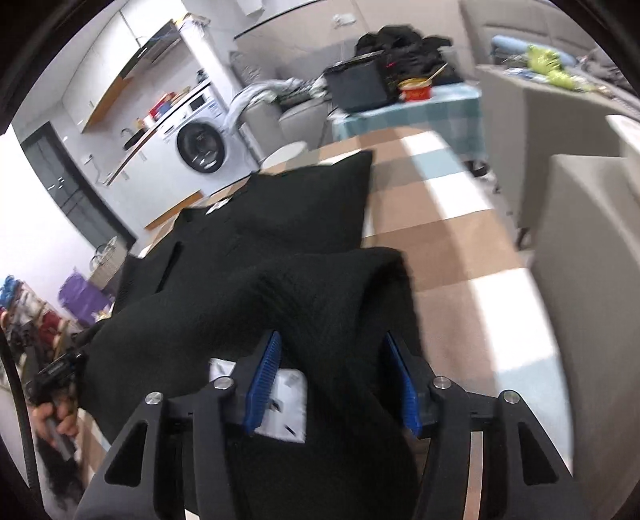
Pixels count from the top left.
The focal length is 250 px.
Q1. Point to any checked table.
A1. (460, 240)

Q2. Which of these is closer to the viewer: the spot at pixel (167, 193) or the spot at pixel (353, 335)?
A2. spot at pixel (353, 335)

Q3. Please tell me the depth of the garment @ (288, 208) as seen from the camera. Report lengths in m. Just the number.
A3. 0.253

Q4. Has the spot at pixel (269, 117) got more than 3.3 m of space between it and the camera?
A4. No.

